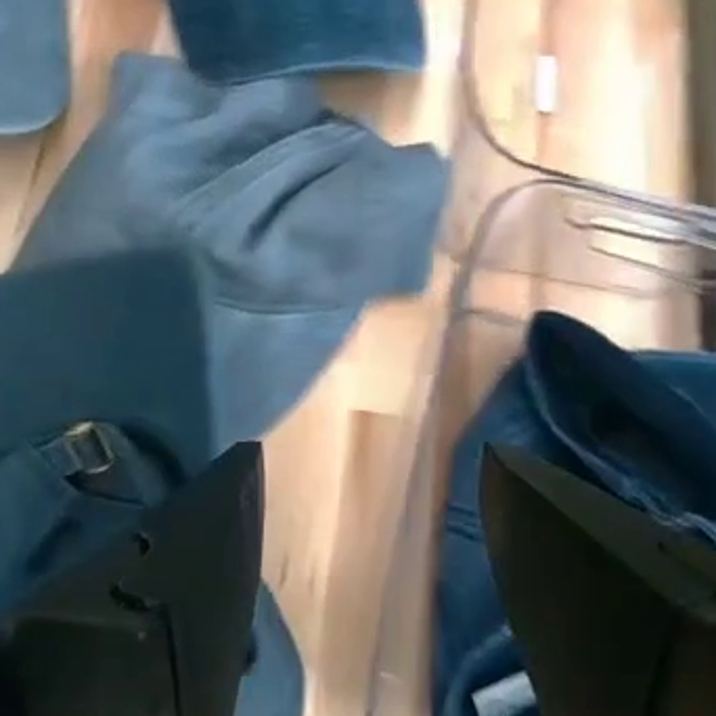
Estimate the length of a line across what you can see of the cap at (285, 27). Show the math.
True span ≈ 13.3 cm
Edges: (176, 27), (421, 27)
Apparent span = 421 - 176 = 245 px
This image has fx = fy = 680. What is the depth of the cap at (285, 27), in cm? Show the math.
Distance from the camera = focal length * true span / apparent span = 680 * 13.3 / 245 = 36.9 cm
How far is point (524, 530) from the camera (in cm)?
8.8
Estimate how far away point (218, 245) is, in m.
0.282
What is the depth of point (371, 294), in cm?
33.2
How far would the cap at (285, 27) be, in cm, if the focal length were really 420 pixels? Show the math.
Distance from the camera = focal length * true span / apparent span = 420 * 13.3 / 245 = 22.8 cm
